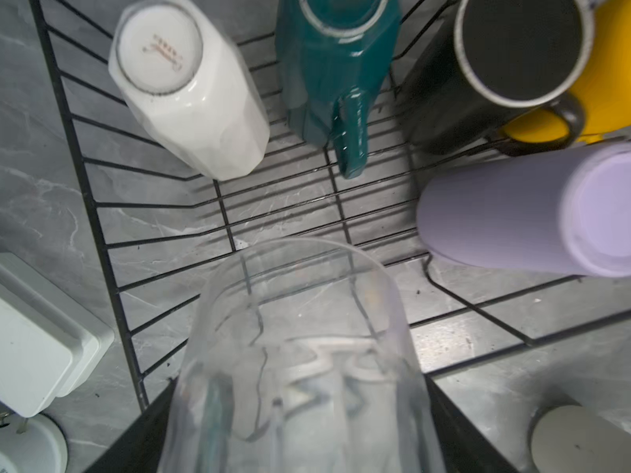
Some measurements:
[request] dist pixel (x=472, y=261) to pixel (x=389, y=151)?
[A] 13.1 cm
[B] 20.7 cm
[reply] A
[request] Are the camera and pixel (x=374, y=44) separated by more than 30 cm?
[A] No
[B] Yes
[reply] A
[request] Which of pixel (x=535, y=419) and pixel (x=513, y=50) is at the front, depth-wise?
[A] pixel (x=513, y=50)
[B] pixel (x=535, y=419)
[reply] A
[request] When you look at this photo, can you tell me which of the two, pixel (x=171, y=423) or pixel (x=389, y=151), is positioned farther away from the camera that took it?
[A] pixel (x=171, y=423)
[B] pixel (x=389, y=151)
[reply] B
[request] What's the distance from my viewpoint to pixel (x=350, y=198)?
[A] 49.8 cm
[B] 28.0 cm
[reply] B
